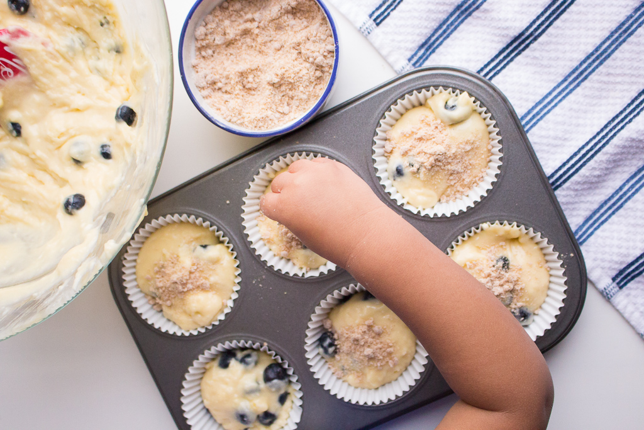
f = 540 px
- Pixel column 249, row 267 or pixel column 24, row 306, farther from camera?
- pixel column 249, row 267
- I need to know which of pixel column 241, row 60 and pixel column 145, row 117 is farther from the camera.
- pixel column 241, row 60
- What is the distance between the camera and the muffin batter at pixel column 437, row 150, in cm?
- about 28.8 cm
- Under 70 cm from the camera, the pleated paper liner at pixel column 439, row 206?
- yes
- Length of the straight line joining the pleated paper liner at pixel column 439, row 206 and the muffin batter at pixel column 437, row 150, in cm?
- about 3.1 cm
